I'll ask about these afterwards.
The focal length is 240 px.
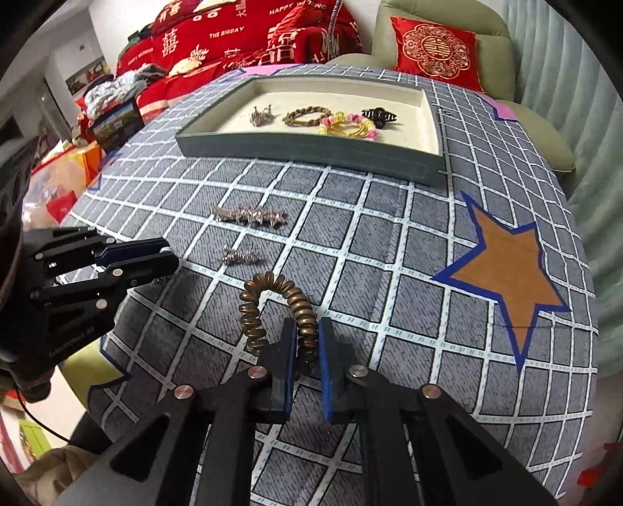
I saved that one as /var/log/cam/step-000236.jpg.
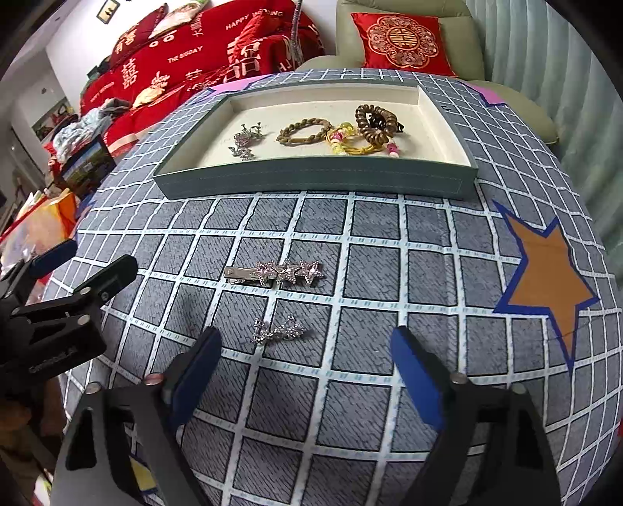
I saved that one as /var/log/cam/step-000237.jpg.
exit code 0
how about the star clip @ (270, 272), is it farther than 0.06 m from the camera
yes
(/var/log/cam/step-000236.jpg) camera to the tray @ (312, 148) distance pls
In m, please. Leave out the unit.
0.200
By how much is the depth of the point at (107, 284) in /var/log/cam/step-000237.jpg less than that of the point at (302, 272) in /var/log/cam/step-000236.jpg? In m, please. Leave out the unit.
0.056
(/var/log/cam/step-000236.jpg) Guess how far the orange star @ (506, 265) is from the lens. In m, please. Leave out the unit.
0.146
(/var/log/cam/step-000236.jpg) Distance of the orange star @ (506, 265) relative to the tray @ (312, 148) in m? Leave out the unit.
0.200
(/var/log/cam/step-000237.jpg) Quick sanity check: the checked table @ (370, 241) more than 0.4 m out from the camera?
no
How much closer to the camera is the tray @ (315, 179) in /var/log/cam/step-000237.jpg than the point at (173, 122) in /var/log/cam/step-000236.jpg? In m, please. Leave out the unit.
0.167
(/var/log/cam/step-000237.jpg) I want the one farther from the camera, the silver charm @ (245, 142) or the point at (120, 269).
silver charm @ (245, 142)
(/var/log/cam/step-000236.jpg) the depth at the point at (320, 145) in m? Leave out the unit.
0.195
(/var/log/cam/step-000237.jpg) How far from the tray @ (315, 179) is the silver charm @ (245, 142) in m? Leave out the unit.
0.118
